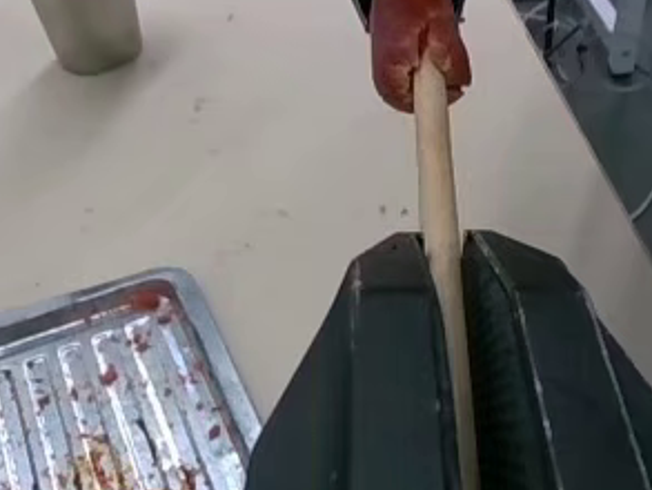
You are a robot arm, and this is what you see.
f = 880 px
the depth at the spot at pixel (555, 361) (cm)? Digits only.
6.9
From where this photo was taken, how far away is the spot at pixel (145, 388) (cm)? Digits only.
31.7
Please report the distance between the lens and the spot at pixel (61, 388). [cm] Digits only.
32.2
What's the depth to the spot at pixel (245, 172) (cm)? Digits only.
41.3
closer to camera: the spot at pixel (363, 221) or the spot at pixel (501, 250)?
spot at pixel (501, 250)
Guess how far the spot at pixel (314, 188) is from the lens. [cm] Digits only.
40.0
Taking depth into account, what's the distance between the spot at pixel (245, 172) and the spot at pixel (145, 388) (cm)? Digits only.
13.1
